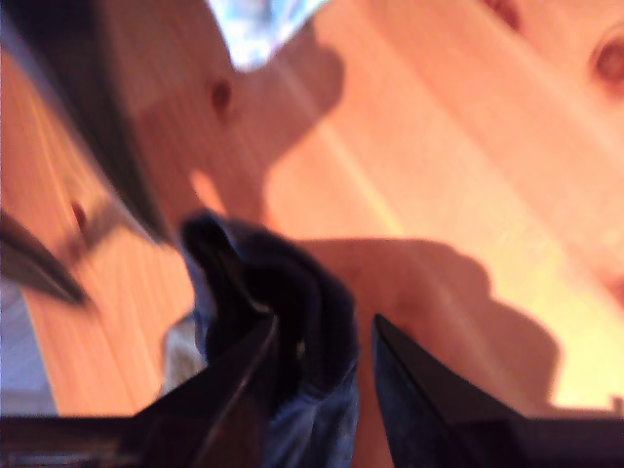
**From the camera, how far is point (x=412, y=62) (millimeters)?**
217

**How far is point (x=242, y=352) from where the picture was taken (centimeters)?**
10.4

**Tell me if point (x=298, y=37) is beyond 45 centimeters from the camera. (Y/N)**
N

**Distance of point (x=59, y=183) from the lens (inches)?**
9.7

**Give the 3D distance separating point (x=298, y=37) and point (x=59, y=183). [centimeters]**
15.4

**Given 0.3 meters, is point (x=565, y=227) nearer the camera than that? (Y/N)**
Y

